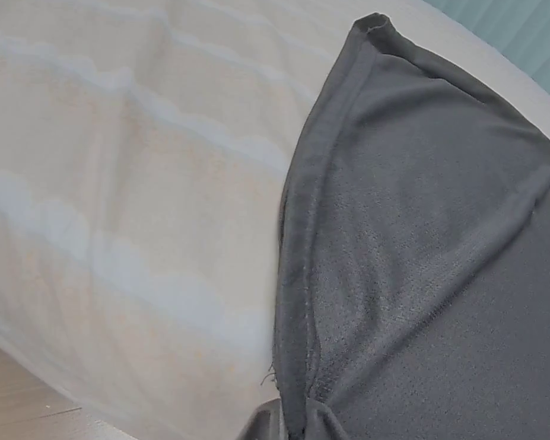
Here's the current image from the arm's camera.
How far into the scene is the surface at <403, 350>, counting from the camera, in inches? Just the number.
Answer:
4.5
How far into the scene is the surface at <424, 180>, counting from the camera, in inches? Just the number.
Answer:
6.9
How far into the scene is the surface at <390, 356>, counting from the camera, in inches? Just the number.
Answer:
4.3
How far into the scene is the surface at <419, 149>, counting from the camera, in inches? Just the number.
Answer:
7.6
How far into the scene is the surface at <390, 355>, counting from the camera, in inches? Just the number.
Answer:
4.3
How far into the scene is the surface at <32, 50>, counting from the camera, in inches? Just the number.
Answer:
5.5
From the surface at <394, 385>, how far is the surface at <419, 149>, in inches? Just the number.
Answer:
5.9
